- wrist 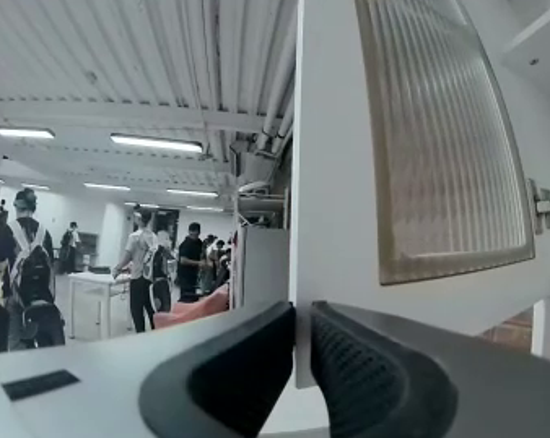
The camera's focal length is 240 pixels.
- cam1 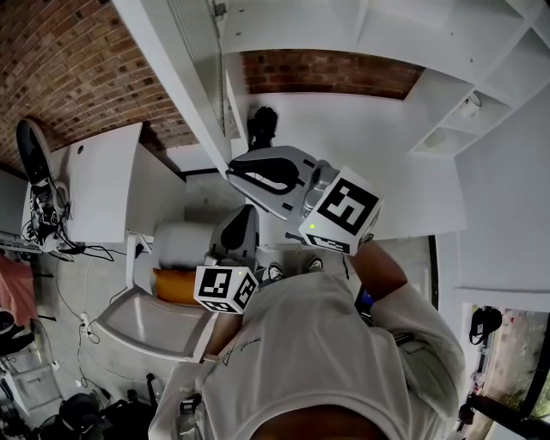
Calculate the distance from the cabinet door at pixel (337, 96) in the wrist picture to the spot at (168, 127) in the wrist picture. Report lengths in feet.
11.1
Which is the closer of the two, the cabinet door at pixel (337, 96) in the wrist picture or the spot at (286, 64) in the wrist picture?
cabinet door at pixel (337, 96) in the wrist picture
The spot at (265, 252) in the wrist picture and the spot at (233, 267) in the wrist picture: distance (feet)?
1.3
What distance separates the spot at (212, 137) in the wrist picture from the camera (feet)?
10.8
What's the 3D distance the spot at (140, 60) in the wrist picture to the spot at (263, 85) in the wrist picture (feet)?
4.1
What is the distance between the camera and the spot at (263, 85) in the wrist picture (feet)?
7.6
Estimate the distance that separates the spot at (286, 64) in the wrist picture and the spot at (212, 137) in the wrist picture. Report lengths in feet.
6.9
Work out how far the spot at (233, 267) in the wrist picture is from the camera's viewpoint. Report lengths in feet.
8.0
